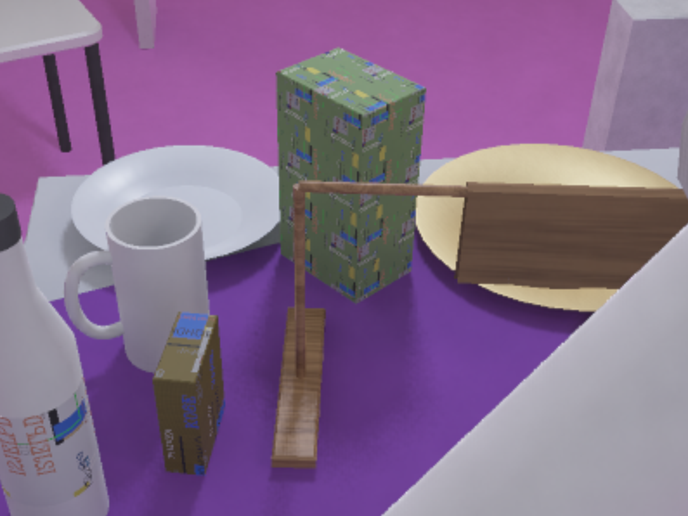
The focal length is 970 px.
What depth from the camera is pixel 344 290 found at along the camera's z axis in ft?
2.60

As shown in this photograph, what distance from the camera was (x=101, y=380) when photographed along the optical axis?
711 mm

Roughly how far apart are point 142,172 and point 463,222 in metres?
0.40

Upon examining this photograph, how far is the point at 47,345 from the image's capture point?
513mm

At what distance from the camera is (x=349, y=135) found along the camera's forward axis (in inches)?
27.87

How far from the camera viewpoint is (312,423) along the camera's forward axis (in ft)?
2.18

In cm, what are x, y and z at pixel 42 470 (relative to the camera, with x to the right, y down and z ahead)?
(-17.3, 12.2, 54.8)

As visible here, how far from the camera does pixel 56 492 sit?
0.56 m

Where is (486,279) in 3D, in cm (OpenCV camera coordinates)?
(9.3, 1.4, 63.6)

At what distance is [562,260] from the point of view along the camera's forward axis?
24.57 inches

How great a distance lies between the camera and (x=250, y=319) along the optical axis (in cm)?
77.1

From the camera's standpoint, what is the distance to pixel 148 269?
0.66m

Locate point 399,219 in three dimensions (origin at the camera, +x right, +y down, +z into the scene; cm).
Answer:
(4.4, -3.1, 77.8)

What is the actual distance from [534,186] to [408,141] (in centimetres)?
15.8
